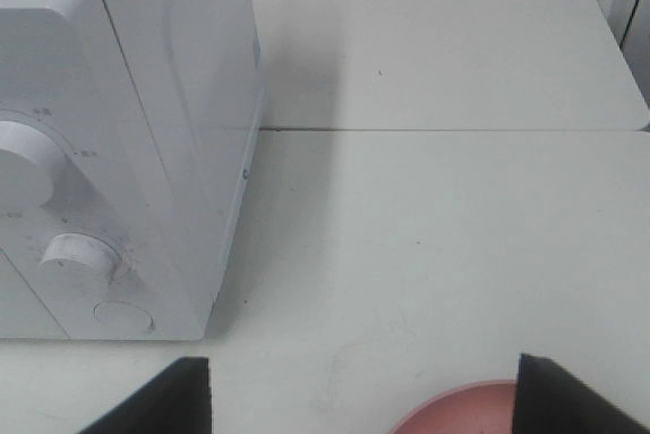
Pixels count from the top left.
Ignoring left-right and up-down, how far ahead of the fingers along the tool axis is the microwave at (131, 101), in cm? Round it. 18
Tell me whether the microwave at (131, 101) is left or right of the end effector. left
